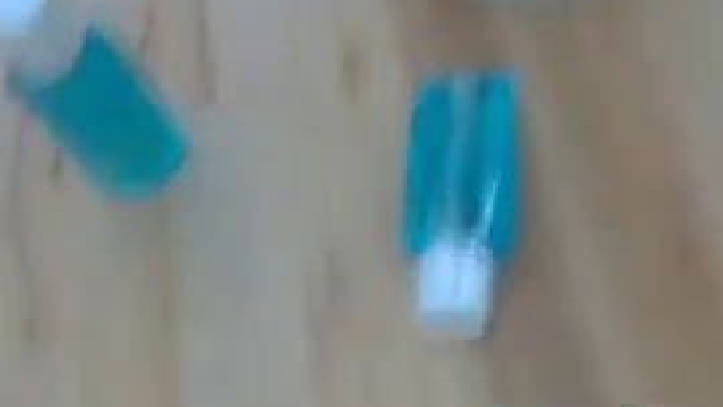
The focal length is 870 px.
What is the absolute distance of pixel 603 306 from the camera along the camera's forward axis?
25.7 centimetres

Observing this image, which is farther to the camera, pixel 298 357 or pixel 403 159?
pixel 403 159

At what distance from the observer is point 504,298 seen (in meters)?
0.268

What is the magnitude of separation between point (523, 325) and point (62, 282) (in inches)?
6.44

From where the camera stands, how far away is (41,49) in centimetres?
26.2

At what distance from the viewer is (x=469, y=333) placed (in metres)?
0.261

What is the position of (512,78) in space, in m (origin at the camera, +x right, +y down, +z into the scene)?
(0.055, -0.044, 0.313)

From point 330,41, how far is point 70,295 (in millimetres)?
134

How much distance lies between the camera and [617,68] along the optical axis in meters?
0.303

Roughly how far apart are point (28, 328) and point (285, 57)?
5.36 inches

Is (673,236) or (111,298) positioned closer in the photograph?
(673,236)

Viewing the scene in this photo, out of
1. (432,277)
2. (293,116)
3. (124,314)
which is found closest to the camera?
(432,277)

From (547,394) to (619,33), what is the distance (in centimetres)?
13.9

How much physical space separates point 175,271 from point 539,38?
0.506 ft

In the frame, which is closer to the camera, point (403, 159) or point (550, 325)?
point (550, 325)

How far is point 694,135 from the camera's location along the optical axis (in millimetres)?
281

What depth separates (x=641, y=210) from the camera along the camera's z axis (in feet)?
0.891

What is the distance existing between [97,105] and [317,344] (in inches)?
4.02

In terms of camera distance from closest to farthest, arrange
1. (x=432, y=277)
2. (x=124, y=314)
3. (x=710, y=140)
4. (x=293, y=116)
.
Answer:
(x=432, y=277) → (x=710, y=140) → (x=124, y=314) → (x=293, y=116)

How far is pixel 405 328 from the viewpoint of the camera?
0.890 ft

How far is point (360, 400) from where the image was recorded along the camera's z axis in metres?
0.262

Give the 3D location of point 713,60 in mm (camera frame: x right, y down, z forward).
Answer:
(122, -50, 295)

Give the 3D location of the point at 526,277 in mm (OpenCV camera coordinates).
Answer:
(52, 23, 270)
